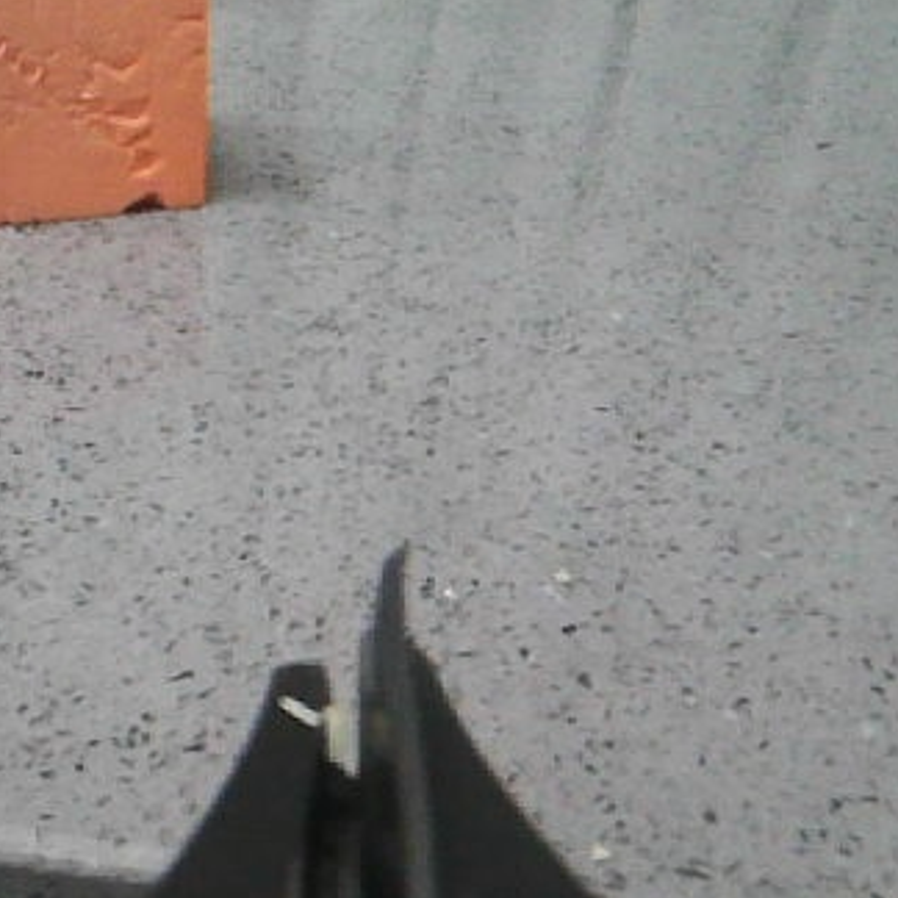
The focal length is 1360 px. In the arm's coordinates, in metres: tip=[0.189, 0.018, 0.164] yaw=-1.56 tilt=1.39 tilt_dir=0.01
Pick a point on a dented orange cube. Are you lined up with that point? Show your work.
Dented orange cube: at (56, 65)
Where the gripper would land, going straight down: below the picture
Gap right in the picture ~ -0.067 m
Gap up in the picture ~ 0.223 m
Picture right, in the arm's axes = (cos(yaw), sin(yaw)) = (cos(-1.56), sin(-1.56)) = (0.011, -1.000)
Picture up, in the arm's axes = (-sin(yaw), cos(yaw)) = (1.000, 0.011)
Move = gap right * picture right + gap up * picture up = -0.067 * (0.011, -1.000) + 0.223 * (1.000, 0.011) = (0.222, 0.069) m
New position = tip + move = (0.189, 0.018) + (0.222, 0.069) = (0.411, 0.087) m
Distance to move = sqrt(0.222**2 + 0.069**2) = 0.232 m
Lined up (within 0.02 m)? 0.232 >= 0.02, so no
